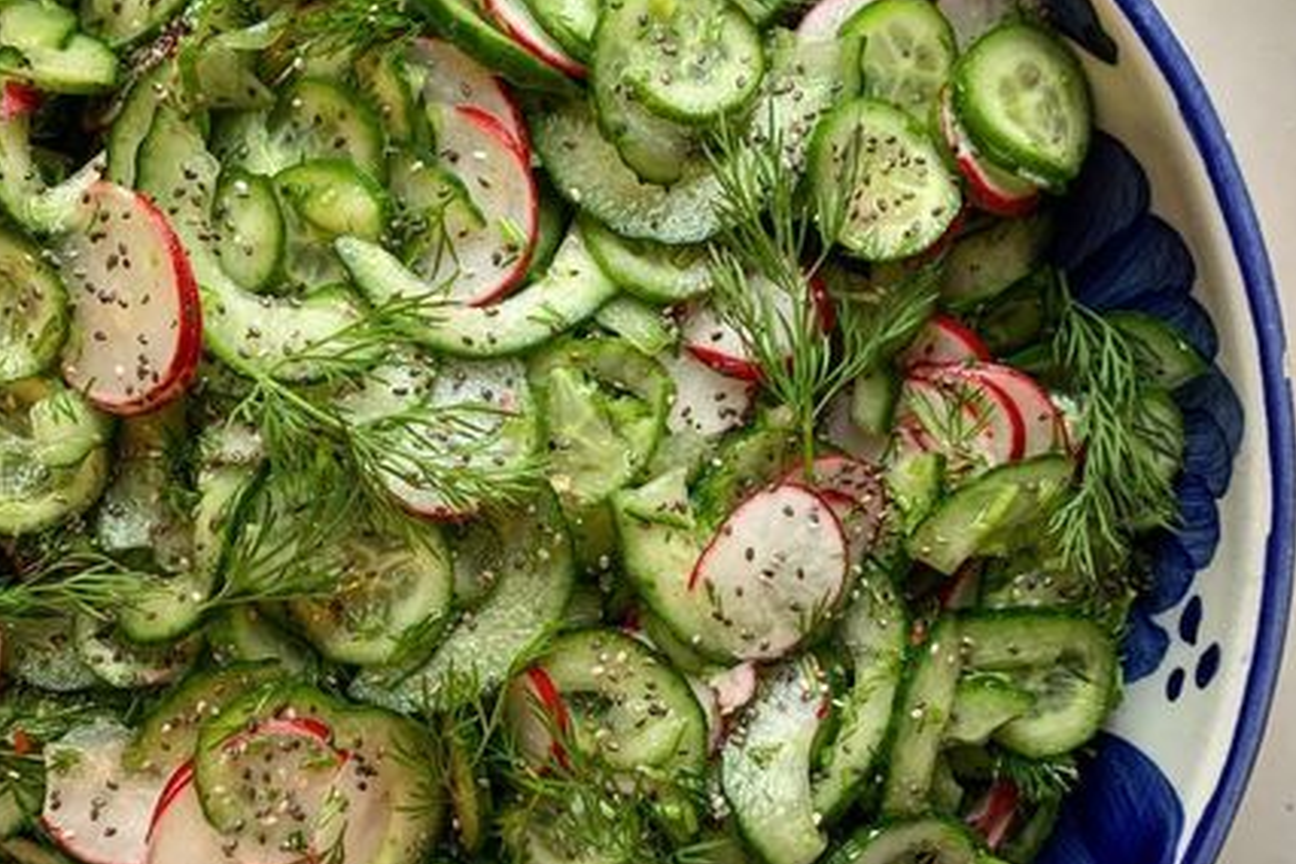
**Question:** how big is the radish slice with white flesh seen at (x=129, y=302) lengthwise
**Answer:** 0.035 meters

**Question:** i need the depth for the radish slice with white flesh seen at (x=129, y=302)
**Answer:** 0.524 meters

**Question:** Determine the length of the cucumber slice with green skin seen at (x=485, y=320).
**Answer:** 0.040 meters

